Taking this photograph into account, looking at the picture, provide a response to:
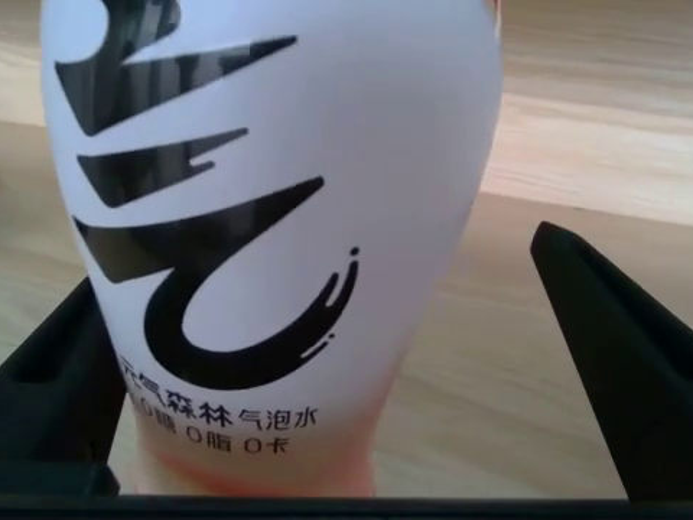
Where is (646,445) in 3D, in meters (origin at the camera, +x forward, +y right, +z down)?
(0.083, 0.051, 0.032)

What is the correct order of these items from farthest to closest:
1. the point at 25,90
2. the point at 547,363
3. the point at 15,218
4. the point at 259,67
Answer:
the point at 25,90, the point at 15,218, the point at 547,363, the point at 259,67

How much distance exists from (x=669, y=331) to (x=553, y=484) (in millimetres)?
130

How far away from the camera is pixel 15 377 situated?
0.235 feet

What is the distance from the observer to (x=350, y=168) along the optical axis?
5.5 centimetres

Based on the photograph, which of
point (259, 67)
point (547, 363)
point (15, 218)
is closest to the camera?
point (259, 67)

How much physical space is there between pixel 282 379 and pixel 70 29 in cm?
5.3

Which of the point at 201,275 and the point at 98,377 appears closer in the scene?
the point at 201,275

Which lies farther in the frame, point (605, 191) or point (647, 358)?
point (605, 191)

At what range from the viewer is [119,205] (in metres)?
0.057

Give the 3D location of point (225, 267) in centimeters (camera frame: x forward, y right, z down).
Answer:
(5.9, -1.5, 0.1)

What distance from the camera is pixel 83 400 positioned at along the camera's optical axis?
0.243ft

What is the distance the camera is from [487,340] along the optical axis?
26.1cm

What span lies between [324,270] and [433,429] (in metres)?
0.170

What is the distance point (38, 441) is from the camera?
63 mm

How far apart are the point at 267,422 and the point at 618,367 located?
0.215 feet

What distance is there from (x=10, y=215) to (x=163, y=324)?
37.2cm

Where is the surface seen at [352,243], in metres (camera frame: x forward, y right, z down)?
(0.061, 0.001, -0.002)

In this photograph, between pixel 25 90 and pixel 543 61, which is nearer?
pixel 543 61

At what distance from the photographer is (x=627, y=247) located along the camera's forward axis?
0.358 metres

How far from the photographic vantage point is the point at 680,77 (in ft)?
1.125

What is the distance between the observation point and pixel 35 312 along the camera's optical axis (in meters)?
0.251
